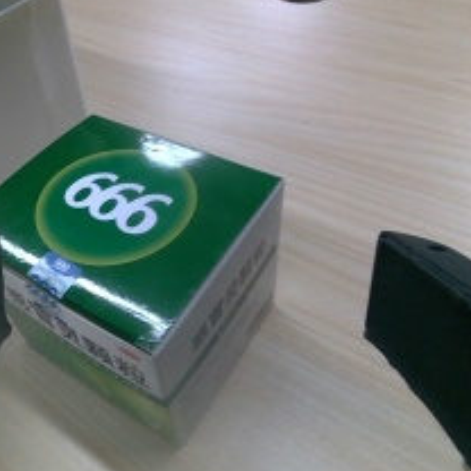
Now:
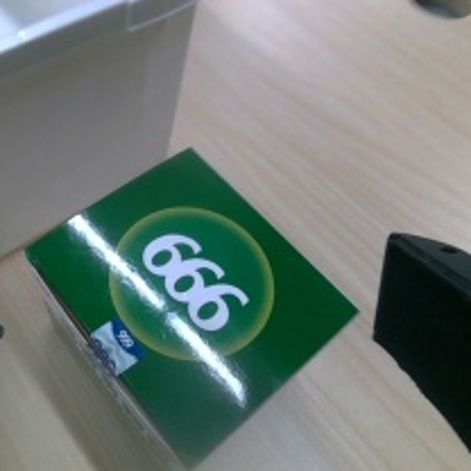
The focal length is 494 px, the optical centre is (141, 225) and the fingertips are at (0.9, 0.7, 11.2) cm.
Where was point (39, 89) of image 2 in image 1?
out of view
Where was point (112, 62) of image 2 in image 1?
out of view
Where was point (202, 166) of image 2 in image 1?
[110, 122]
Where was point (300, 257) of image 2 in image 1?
[217, 158]
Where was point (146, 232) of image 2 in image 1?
[63, 180]
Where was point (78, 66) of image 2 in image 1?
out of view
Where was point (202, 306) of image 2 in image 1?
[130, 216]
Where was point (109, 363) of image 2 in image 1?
[51, 290]
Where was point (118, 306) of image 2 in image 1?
[50, 243]
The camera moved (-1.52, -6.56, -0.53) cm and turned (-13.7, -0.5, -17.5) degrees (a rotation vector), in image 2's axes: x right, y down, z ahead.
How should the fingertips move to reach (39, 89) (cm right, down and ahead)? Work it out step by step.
Same point in image 1: out of view, so can't triangulate
Depth ≈ 16.6 cm
Right of the camera = (x - centre x) · depth / focal length = (39 - 141) · 16.6 / 494 = -3.4 cm
Down from the camera = (y - centre y) · depth / focal length = (89 - 225) · 16.6 / 494 = -4.6 cm
Offset = (right, down, depth) - fingertips = (-3.4, -4.6, 16.6) - (0.9, 0.7, 11.2) = (-4.3, -5.3, 5.4) cm
Is that point where the fingertips would close? no
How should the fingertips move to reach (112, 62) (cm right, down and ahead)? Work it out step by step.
Same point in image 1: out of view, so can't triangulate
Depth ≈ 17.8 cm
Right of the camera = (x - centre x) · depth / focal length = (112 - 141) · 17.8 / 494 = -1.0 cm
Down from the camera = (y - centre y) · depth / focal length = (62 - 225) · 17.8 / 494 = -5.9 cm
Offset = (right, down, depth) - fingertips = (-1.0, -5.9, 17.8) - (0.9, 0.7, 11.2) = (-1.9, -6.6, 6.6) cm
Is that point where the fingertips would close? no
